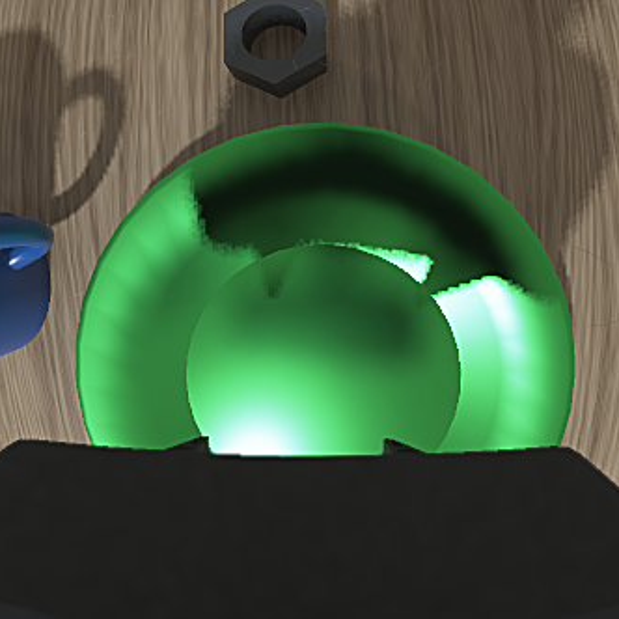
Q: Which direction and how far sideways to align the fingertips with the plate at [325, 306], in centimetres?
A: 1.0 centimetres to the right
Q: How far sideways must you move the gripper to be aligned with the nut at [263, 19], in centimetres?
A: 1.4 centimetres to the left
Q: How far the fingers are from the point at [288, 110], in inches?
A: 5.2 inches
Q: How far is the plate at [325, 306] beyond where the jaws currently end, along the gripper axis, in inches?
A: 2.3 inches
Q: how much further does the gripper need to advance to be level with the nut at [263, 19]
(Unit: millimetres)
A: 52 millimetres
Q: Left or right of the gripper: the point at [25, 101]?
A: Left
